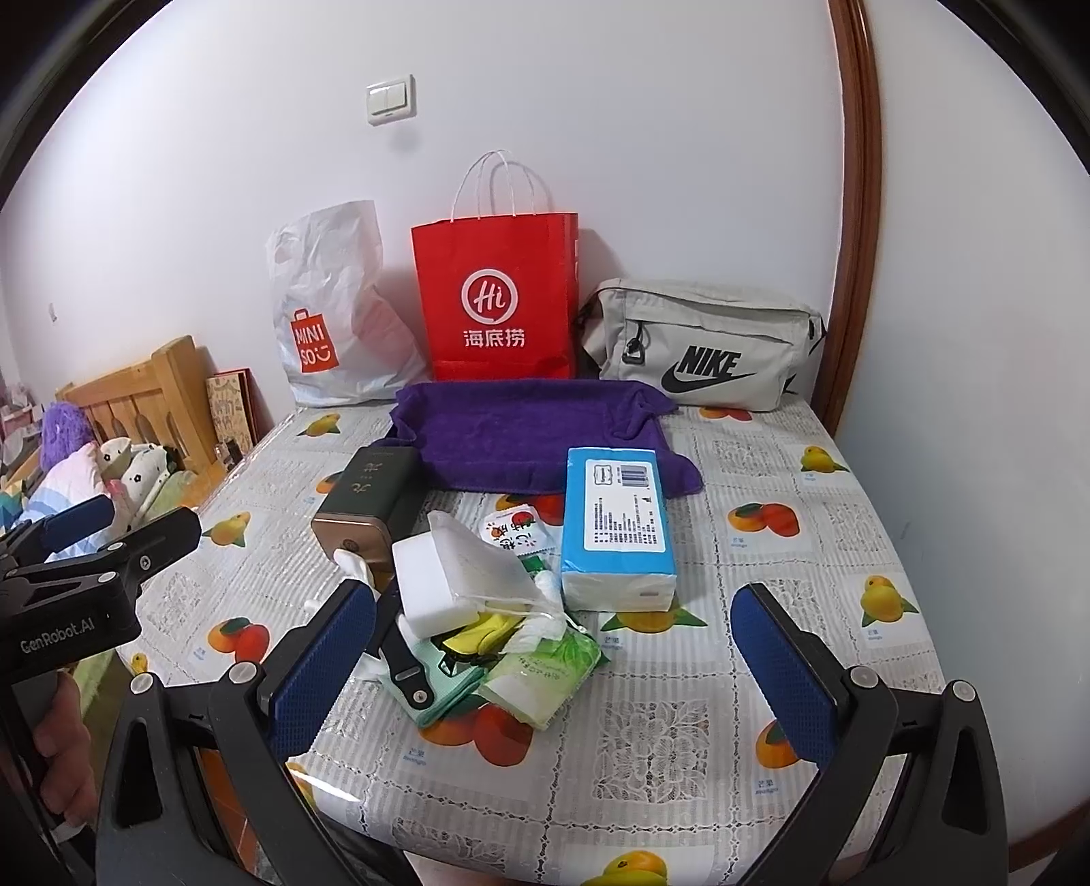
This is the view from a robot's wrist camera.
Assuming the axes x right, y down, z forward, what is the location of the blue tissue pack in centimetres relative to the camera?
(4.7, 6.5, 31.7)
